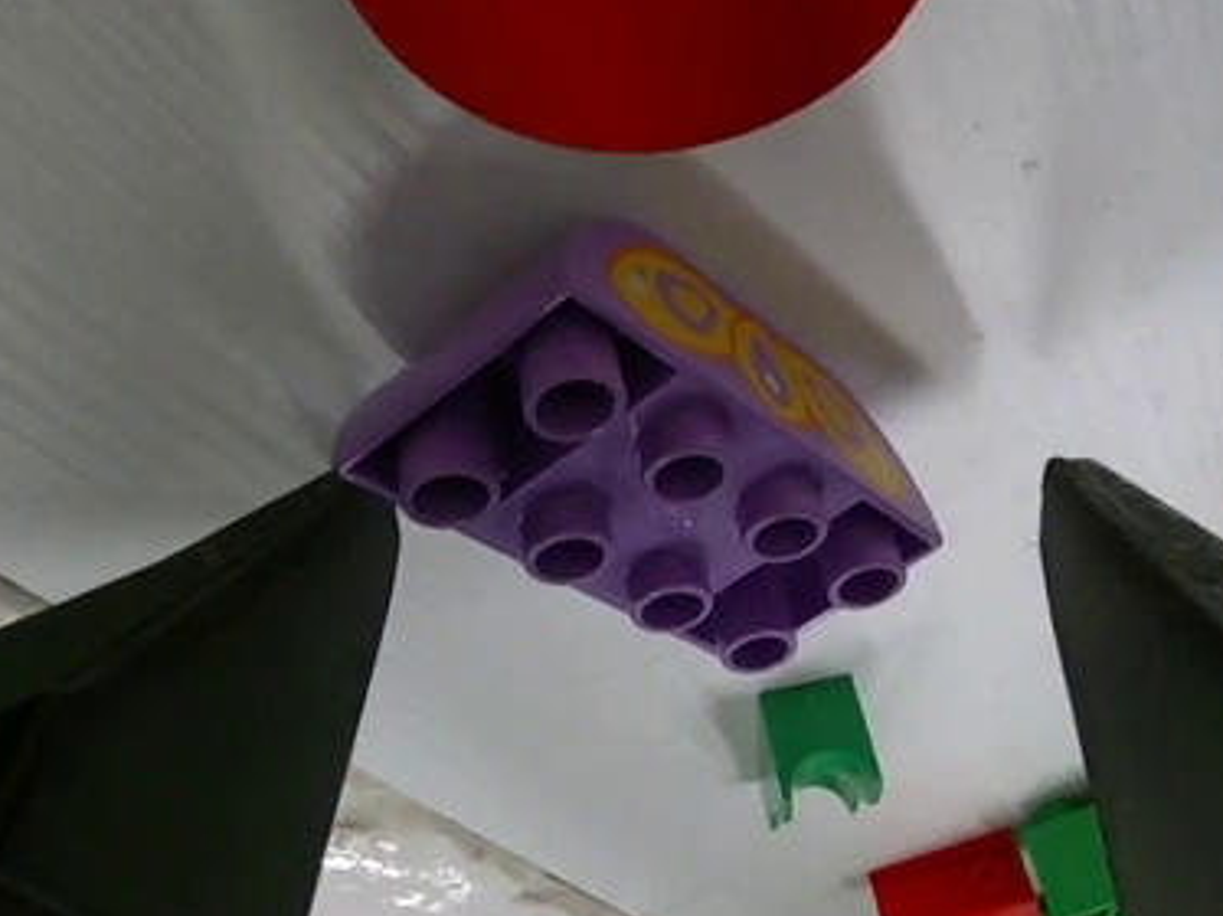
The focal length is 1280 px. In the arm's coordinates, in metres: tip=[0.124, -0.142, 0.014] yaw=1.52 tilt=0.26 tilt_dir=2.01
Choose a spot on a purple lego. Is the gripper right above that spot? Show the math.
Purple lego: pixel (652, 459)
Spot straight below the gripper: (707, 485)
Error right in the picture ≈ -0.007 m
Error up in the picture ≈ 0.024 m
Picture right, in the arm's axes = (cos(yaw), sin(yaw)) = (cos(1.52), sin(1.52)) = (0.051, 0.999)
Picture up, in the arm's axes = (-sin(yaw), cos(yaw)) = (-0.999, 0.051)
Move = error right * picture right + error up * picture up = -0.007 * (0.051, 0.999) + 0.024 * (-0.999, 0.051) = (-0.024, -0.006) m
New position = tip + move = (0.124, -0.142) + (-0.024, -0.006) = (0.100, -0.148) m
Length of the move = sqrt((-0.024)^2 + (-0.006)^2) = 0.025 m
Lined up (within 0.02 m)? 0.025 >= 0.02, so no
